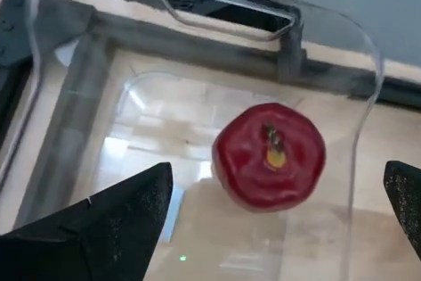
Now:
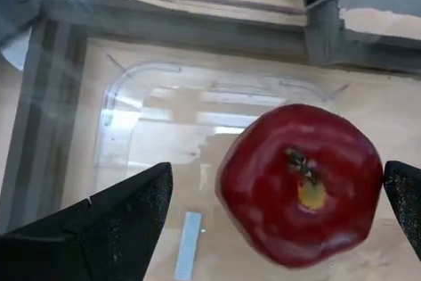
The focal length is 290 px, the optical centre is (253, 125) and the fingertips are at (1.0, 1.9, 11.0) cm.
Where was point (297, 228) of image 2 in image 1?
[264, 181]
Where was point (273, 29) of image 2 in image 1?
[254, 54]
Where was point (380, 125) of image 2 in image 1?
[325, 129]
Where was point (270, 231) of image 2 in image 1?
[245, 182]
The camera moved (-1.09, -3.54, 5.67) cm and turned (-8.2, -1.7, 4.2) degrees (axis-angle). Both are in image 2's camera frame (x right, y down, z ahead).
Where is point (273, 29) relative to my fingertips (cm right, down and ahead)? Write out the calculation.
In image 1: (254, 54)
Lens distortion: small
Without the rotation = (254, 54) rotated by (8.2, 1.7, -4.2) degrees = (256, 8)
Disparity in y = 8 - 29 = -21 px
Pixels from centre = 8 - 125 = -117 px
Depth = (focal length * move down - pixels from centre * move ahead) / disparity = (290 * (-3.54) - (-117) * 5.67) / (-21) = (-1026.6 - (-663.39)) / (-21) = -363.21 / (-21) = 17.3 cm
Right of the camera = (x - centre x) * depth / focal length = (273 - 253) * 17.3 / 290 = 1.2 cm
Down from the camera = (y - centre y) * depth / focal length = (29 - 125) * 17.3 / 290 = -5.7 cm
Offset = (right, down, depth) - fingertips = (1.2, -5.7, 17.3) - (1.0, 1.9, 11.0) = (0.2, -7.6, 6.3) cm
Would the fingertips close on that exact spot? no
